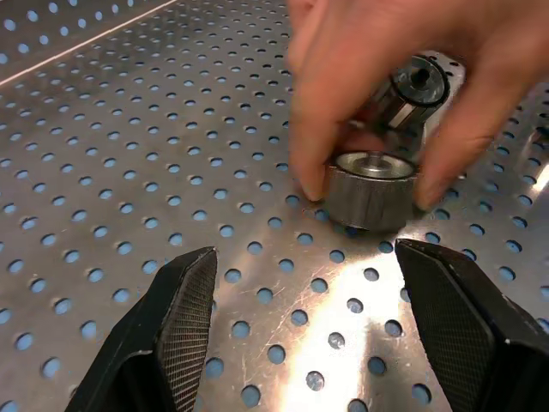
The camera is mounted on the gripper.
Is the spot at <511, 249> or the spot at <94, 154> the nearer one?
The spot at <511, 249>.
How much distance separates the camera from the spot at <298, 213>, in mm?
170 mm.
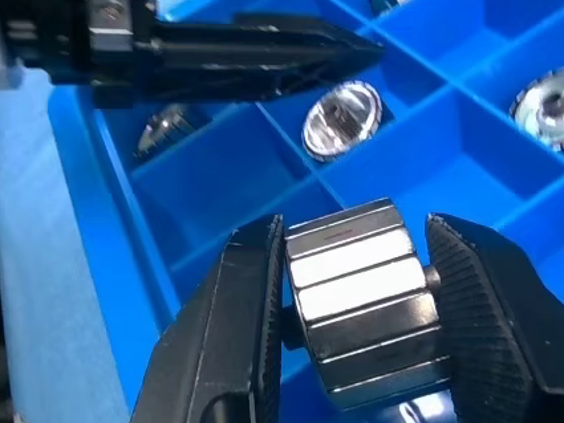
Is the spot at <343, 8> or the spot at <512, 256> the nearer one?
The spot at <512, 256>.
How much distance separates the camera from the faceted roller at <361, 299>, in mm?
89 mm.
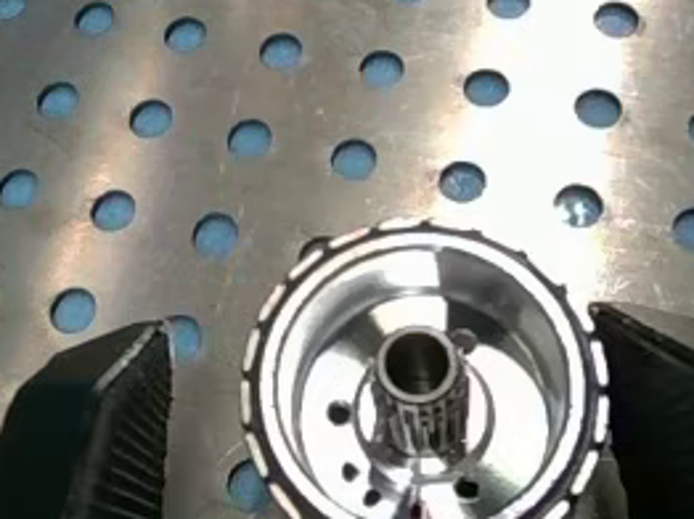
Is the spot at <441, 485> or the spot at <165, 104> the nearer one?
The spot at <441, 485>.
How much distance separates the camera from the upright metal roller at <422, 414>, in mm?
97 mm.
